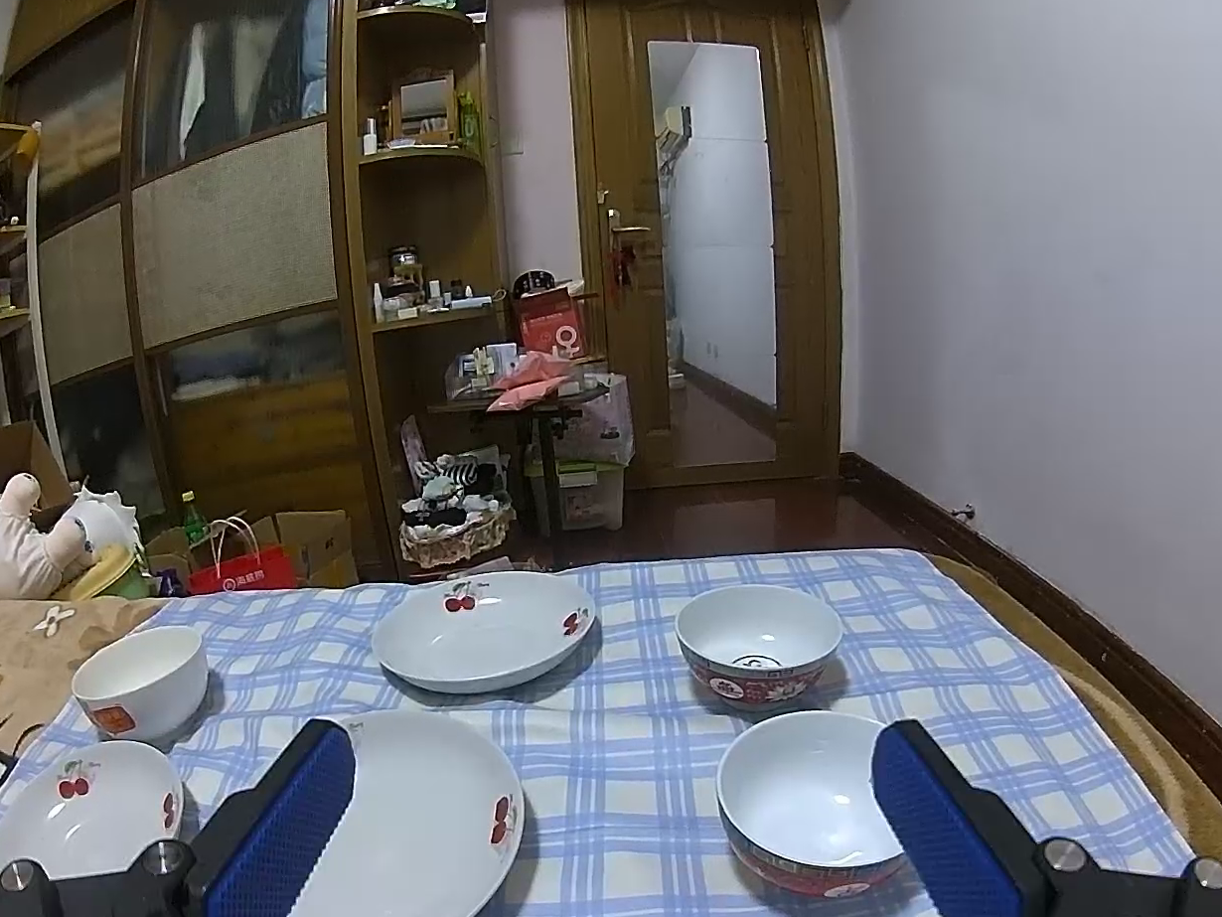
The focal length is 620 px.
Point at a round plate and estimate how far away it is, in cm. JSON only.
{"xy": [486, 634], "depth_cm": 52.0}
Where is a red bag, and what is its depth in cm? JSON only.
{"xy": [265, 566], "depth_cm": 111.2}
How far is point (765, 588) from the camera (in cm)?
44.9
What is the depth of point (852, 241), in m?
1.883
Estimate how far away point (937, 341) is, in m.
1.522
